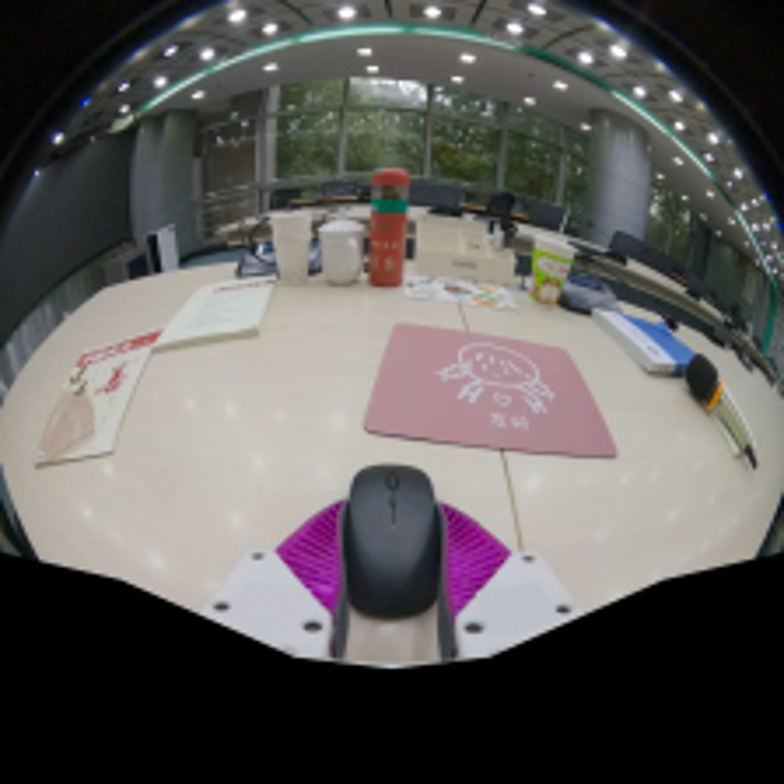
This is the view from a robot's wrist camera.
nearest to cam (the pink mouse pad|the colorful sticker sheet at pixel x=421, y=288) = The pink mouse pad.
